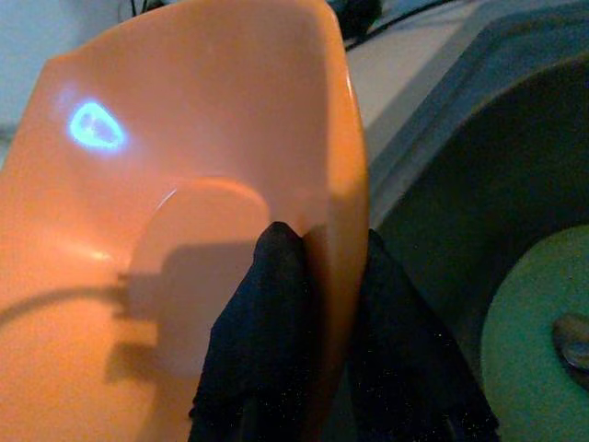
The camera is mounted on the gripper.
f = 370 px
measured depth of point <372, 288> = 2.6 inches
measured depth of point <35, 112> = 6.8 inches
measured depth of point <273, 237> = 3.1 inches
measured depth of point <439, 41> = 12.7 inches
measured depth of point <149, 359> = 6.3 inches
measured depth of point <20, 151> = 6.8 inches
